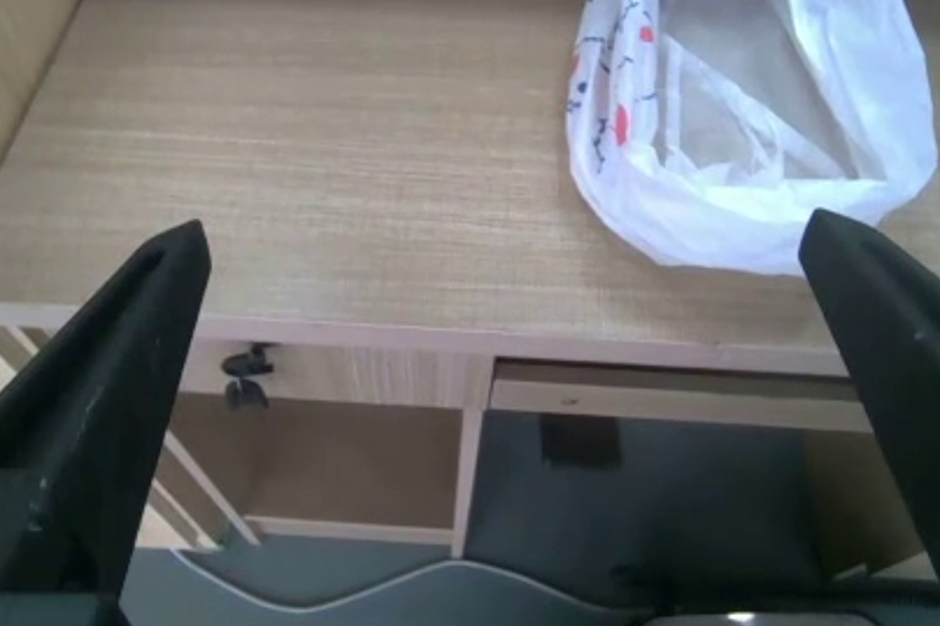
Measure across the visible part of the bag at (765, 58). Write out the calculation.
True span ≈ 20.4 cm
Opposite edges: (575, 58), (922, 58)
Apparent span = 922 - 575 = 347 px
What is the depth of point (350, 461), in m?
0.978
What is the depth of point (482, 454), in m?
1.116
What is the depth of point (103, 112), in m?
0.502
